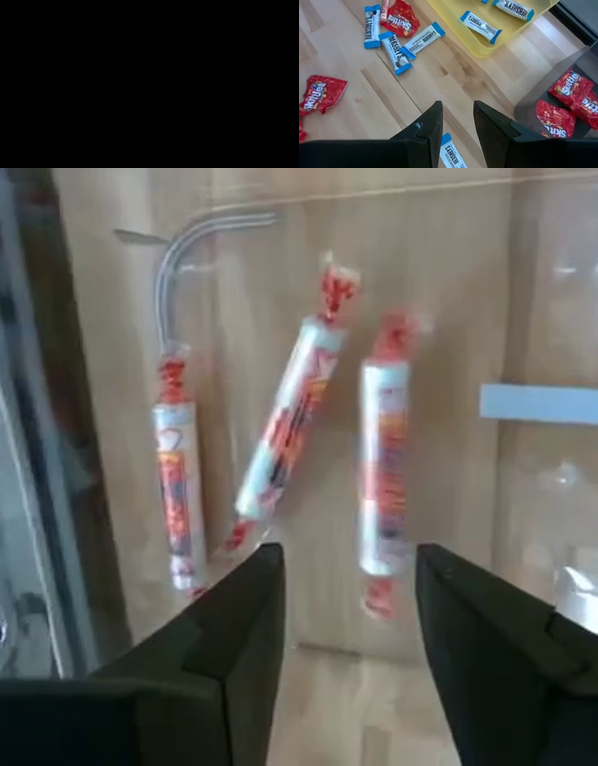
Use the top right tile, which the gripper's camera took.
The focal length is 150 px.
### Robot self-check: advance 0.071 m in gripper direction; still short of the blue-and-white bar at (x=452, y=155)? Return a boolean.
true

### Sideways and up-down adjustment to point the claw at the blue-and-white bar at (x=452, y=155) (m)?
left by 0.001 m; down by 0.147 m

